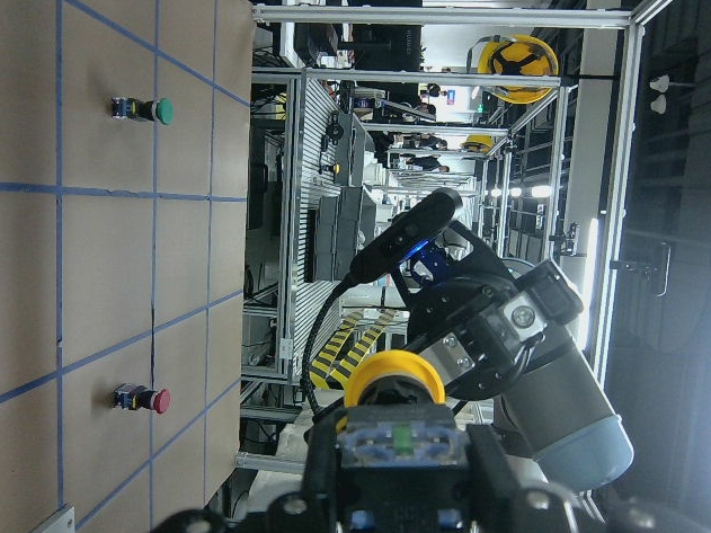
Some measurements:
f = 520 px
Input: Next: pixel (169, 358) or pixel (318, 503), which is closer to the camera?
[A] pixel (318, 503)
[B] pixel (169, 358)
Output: A
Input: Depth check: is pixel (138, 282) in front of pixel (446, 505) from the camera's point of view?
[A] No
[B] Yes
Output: A
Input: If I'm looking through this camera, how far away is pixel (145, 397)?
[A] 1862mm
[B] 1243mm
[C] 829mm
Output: C
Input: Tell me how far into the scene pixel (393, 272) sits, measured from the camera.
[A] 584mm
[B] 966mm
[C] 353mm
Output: C
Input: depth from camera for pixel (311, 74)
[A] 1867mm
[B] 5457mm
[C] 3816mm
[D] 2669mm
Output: A
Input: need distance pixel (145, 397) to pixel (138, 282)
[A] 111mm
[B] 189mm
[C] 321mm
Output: B
